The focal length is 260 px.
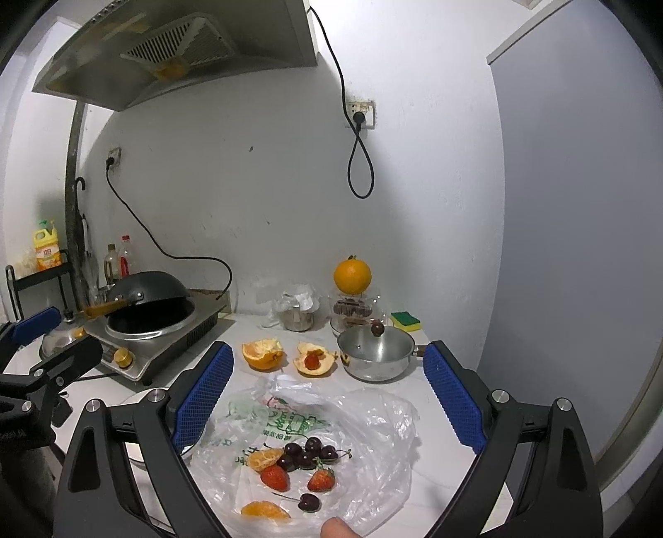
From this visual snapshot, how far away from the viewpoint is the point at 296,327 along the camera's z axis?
703mm

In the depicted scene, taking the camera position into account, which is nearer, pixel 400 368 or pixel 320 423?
pixel 320 423

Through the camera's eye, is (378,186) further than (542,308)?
Yes

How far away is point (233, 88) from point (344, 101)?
0.388 meters

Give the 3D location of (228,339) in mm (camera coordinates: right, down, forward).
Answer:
(-271, 191, 642)

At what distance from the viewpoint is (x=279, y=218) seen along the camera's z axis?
752 millimetres

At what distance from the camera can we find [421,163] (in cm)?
68.8

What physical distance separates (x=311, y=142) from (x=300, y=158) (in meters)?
0.060

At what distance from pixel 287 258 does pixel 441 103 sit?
717mm

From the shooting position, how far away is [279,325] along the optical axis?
29.30 inches

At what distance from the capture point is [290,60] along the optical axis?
1.960 feet

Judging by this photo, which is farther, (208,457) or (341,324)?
(341,324)

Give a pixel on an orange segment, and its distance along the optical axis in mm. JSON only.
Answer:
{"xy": [262, 459], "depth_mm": 255}

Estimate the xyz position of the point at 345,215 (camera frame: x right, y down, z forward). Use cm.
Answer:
(5.1, -16.0, 73.9)

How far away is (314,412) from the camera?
36.3 centimetres

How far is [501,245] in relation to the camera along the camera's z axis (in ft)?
2.361

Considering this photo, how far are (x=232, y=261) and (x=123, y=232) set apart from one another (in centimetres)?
53.6

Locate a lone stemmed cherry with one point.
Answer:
(308,502)

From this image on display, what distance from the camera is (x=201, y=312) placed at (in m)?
0.614
